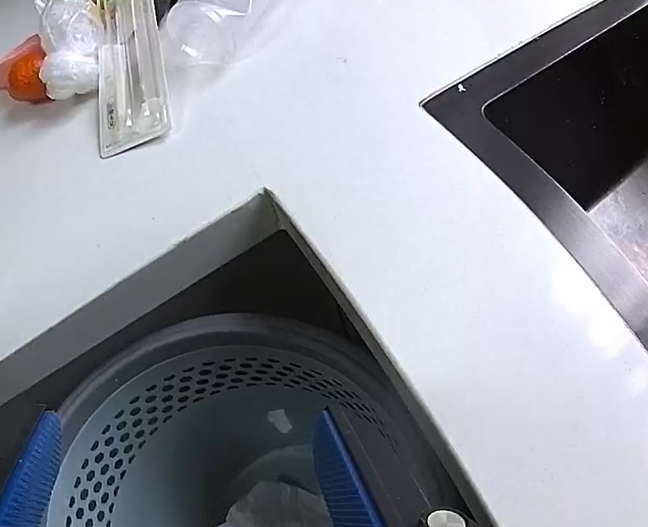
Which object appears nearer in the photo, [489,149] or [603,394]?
[603,394]

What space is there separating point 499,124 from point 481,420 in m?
0.17

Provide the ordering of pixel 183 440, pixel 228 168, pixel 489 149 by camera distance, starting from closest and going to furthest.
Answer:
pixel 489 149 → pixel 228 168 → pixel 183 440

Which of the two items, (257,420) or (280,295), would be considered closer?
(280,295)

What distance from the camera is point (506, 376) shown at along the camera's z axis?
0.643ft

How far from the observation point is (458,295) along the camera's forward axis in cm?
21.6

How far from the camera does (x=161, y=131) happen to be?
29.2 cm

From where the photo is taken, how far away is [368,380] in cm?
27.0

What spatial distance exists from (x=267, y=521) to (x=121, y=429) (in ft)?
0.59

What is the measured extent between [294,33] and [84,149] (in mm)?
158

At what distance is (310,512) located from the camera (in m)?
0.45

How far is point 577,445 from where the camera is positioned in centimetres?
17.7

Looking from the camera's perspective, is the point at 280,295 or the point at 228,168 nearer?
the point at 228,168

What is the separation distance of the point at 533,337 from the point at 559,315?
1.5 cm

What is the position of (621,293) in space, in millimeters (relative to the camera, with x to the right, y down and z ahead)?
(133, 10, 203)

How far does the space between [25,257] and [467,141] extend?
25.5 centimetres

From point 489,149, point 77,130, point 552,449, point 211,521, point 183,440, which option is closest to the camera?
point 552,449

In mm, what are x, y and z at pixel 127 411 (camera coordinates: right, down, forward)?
(-131, 101, 327)

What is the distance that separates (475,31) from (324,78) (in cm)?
10.2

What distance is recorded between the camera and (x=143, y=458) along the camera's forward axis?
36.6cm

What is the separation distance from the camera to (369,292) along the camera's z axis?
224mm

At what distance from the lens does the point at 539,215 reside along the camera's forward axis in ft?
0.75

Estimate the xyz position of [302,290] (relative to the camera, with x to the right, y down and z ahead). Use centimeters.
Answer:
(-1.3, 1.7, 32.8)
